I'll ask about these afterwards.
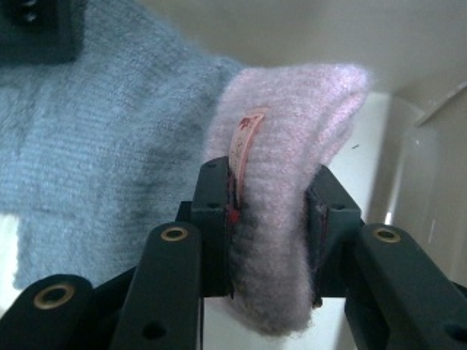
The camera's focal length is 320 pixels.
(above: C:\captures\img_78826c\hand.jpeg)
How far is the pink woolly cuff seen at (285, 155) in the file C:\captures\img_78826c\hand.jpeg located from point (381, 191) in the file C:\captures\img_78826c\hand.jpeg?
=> Approximately 3.6in.
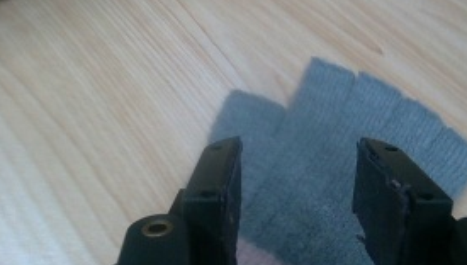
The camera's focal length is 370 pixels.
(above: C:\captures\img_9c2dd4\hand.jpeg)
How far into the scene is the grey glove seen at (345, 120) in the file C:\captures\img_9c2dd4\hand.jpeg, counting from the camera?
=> I'd estimate 6.7in.
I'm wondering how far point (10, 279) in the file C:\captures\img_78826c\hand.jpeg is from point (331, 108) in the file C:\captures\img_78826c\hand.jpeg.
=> Approximately 8.6in.
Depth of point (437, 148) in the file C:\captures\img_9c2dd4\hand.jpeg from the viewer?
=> I'd estimate 6.3in.
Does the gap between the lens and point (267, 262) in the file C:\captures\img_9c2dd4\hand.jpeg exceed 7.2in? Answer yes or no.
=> No.
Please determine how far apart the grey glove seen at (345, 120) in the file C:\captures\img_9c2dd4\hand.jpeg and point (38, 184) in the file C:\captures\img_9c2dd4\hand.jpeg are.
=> The distance is about 5.5in.
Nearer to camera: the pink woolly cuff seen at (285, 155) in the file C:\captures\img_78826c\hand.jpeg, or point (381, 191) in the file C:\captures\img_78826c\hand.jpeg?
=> Pretty sure it's the pink woolly cuff seen at (285, 155) in the file C:\captures\img_78826c\hand.jpeg.
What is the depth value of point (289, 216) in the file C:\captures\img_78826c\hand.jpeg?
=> Somewhere near 3.2in.
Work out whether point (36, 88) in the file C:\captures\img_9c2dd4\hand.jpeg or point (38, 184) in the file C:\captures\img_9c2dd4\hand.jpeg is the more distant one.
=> Point (36, 88) in the file C:\captures\img_9c2dd4\hand.jpeg, it's more distant.
